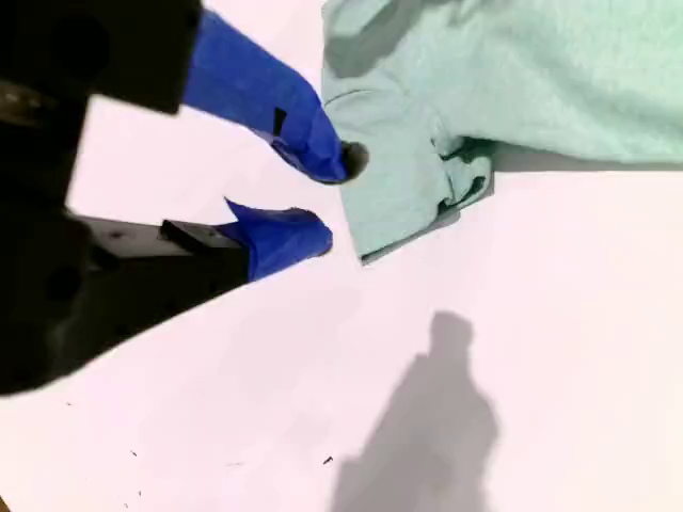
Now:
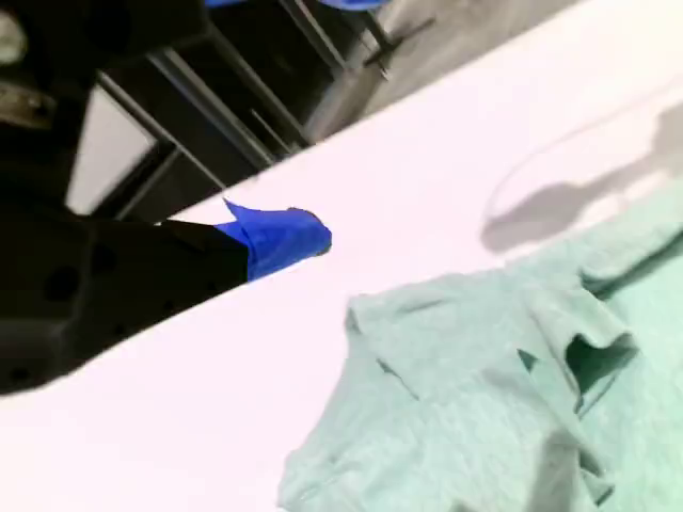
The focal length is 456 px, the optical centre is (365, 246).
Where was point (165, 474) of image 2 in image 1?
[175, 184]
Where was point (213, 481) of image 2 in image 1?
[221, 177]
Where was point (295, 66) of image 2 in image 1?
out of view
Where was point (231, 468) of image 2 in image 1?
[235, 165]
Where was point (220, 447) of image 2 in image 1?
[221, 154]
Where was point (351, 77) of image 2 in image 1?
out of view
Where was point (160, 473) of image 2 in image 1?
[170, 184]
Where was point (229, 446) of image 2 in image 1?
[230, 151]
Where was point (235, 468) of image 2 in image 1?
[239, 164]
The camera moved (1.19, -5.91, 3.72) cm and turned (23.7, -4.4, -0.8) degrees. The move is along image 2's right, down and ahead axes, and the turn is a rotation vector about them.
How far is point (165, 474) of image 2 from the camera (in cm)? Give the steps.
Match in image 1: (175, 184)
Lens distortion: too large to triangulate
Estimated depth ≈ 25.7 cm
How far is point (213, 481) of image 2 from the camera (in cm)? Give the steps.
Match in image 1: (221, 177)
Lens distortion: too large to triangulate
Estimated depth ≈ 22.7 cm
